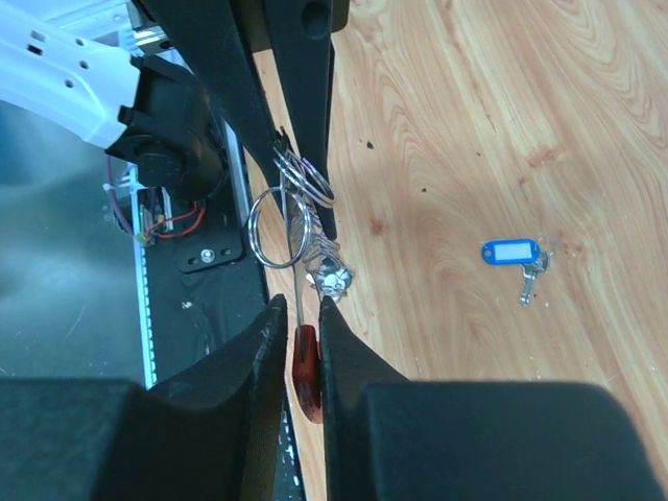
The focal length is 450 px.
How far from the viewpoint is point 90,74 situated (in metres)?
0.311

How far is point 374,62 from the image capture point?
488 millimetres

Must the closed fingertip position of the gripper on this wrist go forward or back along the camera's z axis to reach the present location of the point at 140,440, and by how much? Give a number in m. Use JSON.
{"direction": "back", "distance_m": 0.111}

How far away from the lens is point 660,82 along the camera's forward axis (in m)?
0.428

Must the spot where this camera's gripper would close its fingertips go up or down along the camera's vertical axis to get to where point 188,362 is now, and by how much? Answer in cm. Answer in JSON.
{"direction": "down", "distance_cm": 8.7}

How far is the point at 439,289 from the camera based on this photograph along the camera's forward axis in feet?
1.325

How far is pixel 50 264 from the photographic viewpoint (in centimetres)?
47.6

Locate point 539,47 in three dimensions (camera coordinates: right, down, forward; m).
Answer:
(0.209, -0.207, 0.460)

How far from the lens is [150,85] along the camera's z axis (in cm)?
34.2

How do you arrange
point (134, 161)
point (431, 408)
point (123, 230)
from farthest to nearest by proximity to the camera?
point (123, 230), point (134, 161), point (431, 408)

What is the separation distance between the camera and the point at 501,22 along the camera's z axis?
47.7cm

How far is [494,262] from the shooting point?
40.0 cm

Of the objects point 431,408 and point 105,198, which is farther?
point 105,198

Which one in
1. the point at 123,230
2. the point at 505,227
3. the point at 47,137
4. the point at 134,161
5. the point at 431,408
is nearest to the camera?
the point at 431,408

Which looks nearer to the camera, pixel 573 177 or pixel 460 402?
pixel 460 402

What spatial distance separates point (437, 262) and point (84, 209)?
1.266 feet

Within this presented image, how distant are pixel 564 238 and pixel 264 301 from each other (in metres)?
0.277

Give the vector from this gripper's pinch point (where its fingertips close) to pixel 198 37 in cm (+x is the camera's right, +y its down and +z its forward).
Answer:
(-2.4, -7.3, -3.7)

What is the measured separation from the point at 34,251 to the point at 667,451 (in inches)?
24.29

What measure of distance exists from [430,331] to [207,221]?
0.242 m

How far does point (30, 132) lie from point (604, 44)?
65.2 centimetres

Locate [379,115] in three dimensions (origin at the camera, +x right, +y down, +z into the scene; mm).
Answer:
(47, -140, 467)

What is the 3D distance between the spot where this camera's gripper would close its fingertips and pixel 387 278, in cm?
27.2

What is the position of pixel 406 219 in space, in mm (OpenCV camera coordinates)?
(68, -29, 428)

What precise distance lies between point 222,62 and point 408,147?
35.2 cm

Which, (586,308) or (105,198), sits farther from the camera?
(105,198)

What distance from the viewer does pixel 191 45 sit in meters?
0.113
